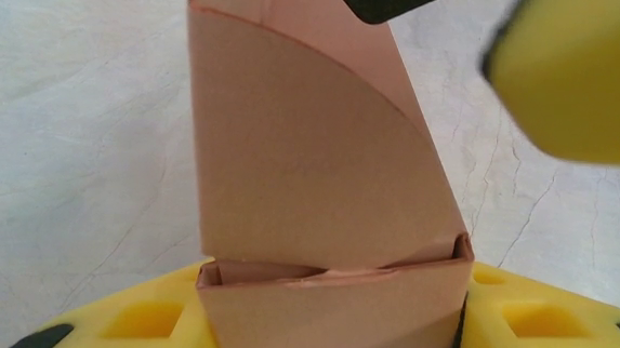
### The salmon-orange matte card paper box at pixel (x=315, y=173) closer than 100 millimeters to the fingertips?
yes

